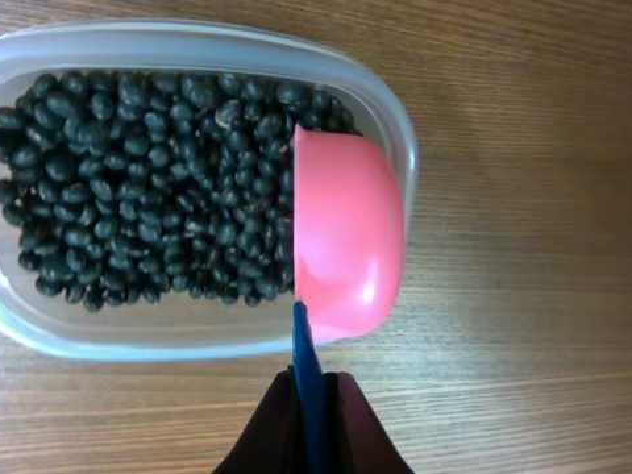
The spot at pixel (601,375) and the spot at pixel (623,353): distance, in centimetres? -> 2.5 centimetres
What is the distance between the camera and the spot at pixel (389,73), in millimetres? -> 214 millimetres
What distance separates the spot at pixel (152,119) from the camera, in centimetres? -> 15.7 centimetres
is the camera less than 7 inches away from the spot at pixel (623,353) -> no
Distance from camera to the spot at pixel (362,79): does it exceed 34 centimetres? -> no
